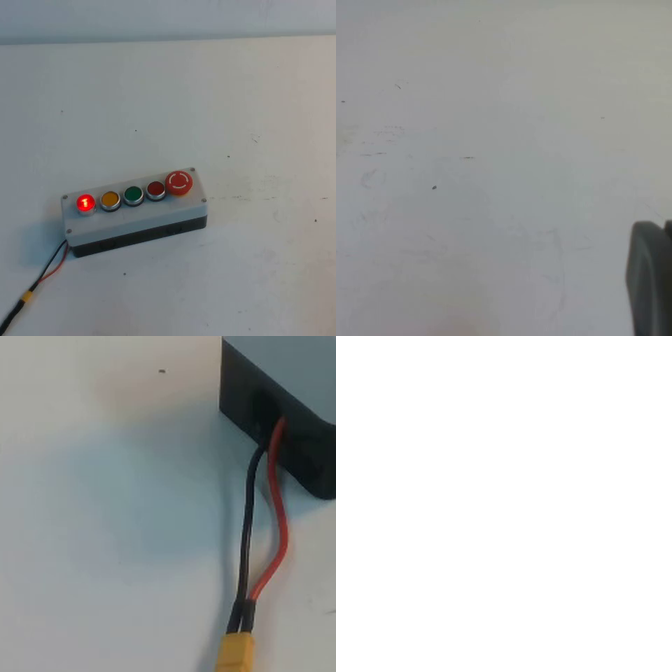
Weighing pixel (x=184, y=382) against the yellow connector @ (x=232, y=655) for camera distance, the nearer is the yellow connector @ (x=232, y=655).
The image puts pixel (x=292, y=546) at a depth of 29.1 cm.
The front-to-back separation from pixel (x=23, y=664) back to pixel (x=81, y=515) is 4.6 cm.
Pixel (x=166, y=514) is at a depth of 30.5 cm.
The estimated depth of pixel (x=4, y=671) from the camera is 25.9 cm.
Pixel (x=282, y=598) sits 27.4 cm from the camera.
